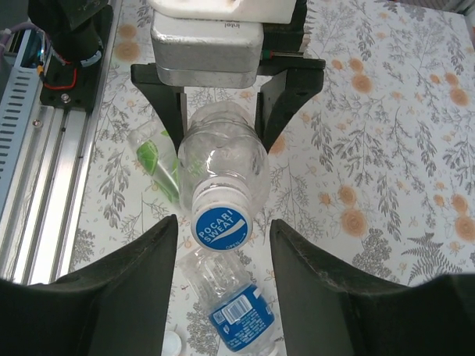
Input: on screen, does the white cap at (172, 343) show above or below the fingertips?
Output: below
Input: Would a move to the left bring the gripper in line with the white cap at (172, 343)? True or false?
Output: true
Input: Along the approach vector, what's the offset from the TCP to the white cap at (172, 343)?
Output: 0.7cm
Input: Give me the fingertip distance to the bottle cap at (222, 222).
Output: 0.6cm
